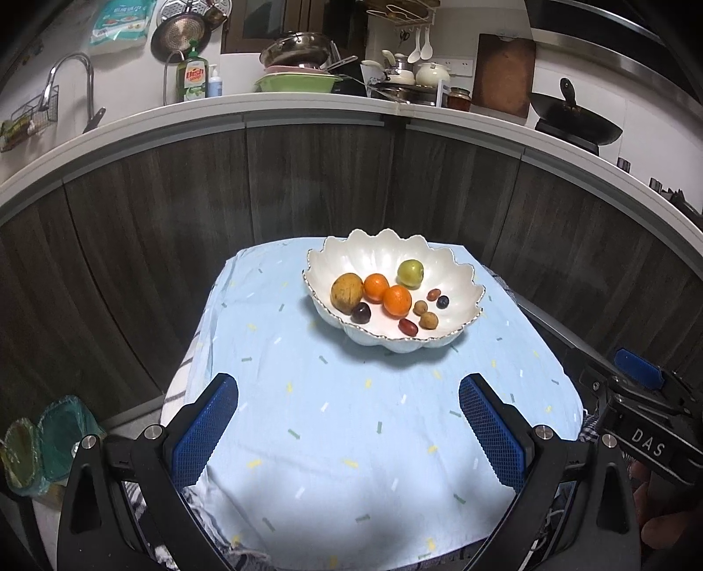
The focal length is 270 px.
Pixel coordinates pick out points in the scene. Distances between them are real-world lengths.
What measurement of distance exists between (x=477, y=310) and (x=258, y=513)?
366 millimetres

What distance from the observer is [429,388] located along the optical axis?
1.055 feet

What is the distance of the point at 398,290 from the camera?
0.398 m

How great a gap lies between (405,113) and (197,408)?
78.7cm

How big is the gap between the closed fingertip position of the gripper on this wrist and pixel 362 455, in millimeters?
177

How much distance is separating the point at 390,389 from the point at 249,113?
0.564m

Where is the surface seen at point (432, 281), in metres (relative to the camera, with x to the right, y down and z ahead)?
(0.156, -0.032, 0.483)

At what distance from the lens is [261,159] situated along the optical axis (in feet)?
1.665

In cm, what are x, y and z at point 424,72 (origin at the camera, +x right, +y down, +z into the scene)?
(33.5, -99.6, 84.0)

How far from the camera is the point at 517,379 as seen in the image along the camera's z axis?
0.327m

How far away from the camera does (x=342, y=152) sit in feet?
2.040

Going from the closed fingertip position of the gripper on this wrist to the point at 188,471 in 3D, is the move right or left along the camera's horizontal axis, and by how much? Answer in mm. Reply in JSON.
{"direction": "left", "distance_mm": 51}

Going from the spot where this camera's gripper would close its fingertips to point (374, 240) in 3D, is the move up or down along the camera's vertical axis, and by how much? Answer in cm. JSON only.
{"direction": "up", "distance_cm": 14.6}

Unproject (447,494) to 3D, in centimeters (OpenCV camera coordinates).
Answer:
(10.2, 20.2, 21.0)

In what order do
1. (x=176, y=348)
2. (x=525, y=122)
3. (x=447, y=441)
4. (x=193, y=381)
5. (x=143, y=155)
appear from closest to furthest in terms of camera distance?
(x=447, y=441), (x=193, y=381), (x=143, y=155), (x=176, y=348), (x=525, y=122)

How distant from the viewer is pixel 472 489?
0.211m

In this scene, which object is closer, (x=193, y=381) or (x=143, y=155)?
(x=193, y=381)

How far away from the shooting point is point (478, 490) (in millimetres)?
209

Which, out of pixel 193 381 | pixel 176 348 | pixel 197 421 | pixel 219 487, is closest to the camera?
pixel 197 421

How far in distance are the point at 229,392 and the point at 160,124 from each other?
1.645 feet

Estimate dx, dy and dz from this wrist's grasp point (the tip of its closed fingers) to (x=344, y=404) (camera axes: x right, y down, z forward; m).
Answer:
(-0.004, 0.089, 0.169)

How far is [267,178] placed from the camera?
0.544 m

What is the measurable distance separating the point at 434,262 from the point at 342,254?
17.3 centimetres

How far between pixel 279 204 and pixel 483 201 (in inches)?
19.35

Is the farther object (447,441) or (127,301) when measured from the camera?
(127,301)

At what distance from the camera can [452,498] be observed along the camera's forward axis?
20.6 centimetres
